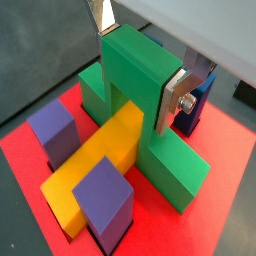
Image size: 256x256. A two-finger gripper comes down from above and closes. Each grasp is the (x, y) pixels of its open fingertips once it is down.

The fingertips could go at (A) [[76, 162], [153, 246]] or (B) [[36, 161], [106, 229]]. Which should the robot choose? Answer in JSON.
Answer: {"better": "A", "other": "finger_hits_object"}

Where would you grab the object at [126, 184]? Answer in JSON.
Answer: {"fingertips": [[55, 192], [160, 216]]}

